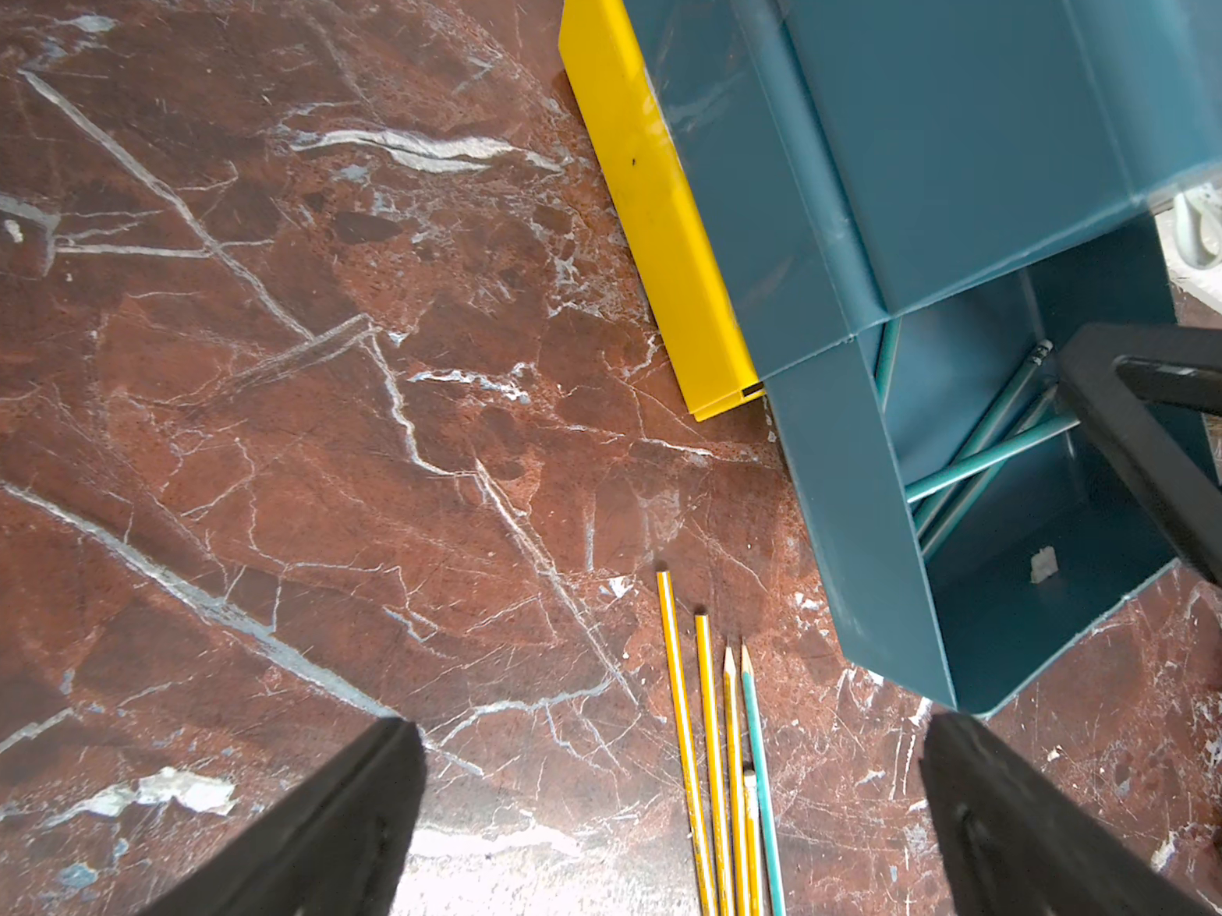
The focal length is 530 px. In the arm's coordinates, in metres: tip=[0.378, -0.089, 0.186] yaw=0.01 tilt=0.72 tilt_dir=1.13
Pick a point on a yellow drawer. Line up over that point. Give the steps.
Yellow drawer: at (656, 223)
Going straight down, the gripper lands at: (542, 616)
Error right in the picture ≈ 0.036 m
Error up in the picture ≈ 0.166 m
Picture right, in the arm's axes = (cos(yaw), sin(yaw)) = (cos(0.01), sin(0.01)) = (1.000, 0.010)
Picture up, in the arm's axes = (-sin(yaw), cos(yaw)) = (-0.010, 1.000)
Move = error right × picture right + error up × picture up = 0.036 × (1.000, 0.010) + 0.166 × (-0.010, 1.000) = (0.034, 0.166) m
Goal = tip + move = (0.378, -0.089) + (0.034, 0.166) = (0.412, 0.077) m
Distance to move = √(0.034² + 0.166²) = 0.169 m
Lined up already (within 0.02 m)? 0.169 ≥ 0.02, so no
